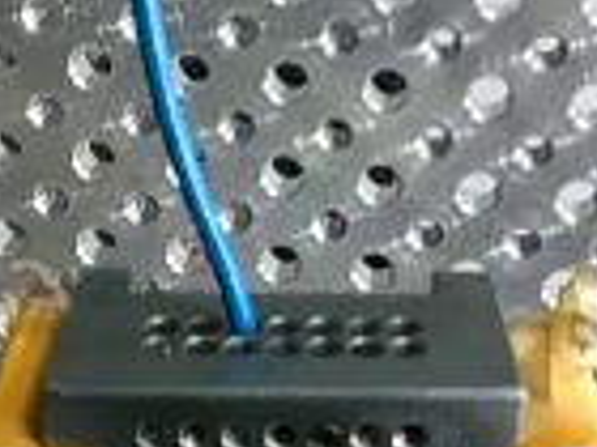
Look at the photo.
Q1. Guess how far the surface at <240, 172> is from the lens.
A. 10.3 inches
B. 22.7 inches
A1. A

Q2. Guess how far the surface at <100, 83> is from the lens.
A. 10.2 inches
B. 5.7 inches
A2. A

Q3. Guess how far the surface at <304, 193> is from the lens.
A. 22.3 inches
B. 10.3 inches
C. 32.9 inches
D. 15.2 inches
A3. B

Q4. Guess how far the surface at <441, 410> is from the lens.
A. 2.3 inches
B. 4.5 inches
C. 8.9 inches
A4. B

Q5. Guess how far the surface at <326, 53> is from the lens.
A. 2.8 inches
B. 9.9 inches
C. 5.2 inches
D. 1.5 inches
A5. B

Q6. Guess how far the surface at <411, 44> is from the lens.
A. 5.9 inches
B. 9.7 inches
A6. B

